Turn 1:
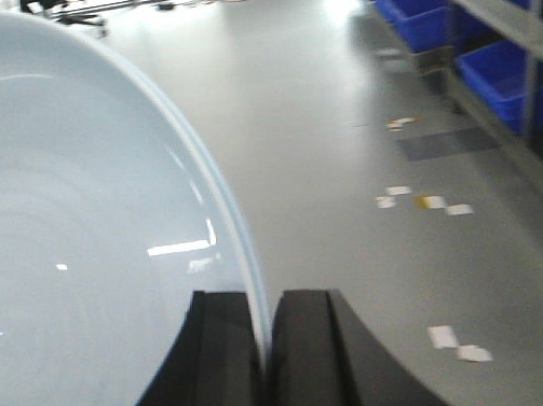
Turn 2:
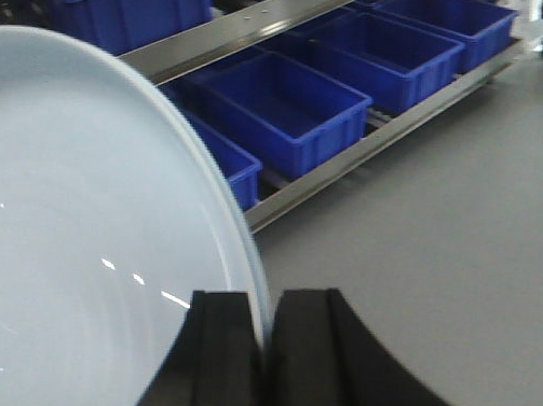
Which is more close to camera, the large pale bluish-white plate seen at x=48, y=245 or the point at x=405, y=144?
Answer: the large pale bluish-white plate seen at x=48, y=245
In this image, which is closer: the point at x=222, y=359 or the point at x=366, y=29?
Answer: the point at x=222, y=359
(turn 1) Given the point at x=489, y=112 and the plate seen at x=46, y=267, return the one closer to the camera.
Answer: the plate seen at x=46, y=267
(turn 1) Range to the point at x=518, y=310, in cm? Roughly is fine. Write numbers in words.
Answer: one hundred thirty-eight centimetres
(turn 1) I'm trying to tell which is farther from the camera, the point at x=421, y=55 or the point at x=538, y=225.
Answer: the point at x=421, y=55
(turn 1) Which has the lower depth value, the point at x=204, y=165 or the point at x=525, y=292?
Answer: the point at x=204, y=165
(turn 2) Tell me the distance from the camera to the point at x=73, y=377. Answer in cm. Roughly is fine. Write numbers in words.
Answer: twenty centimetres
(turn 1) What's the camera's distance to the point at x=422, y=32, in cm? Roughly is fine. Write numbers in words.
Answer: two hundred twenty-three centimetres
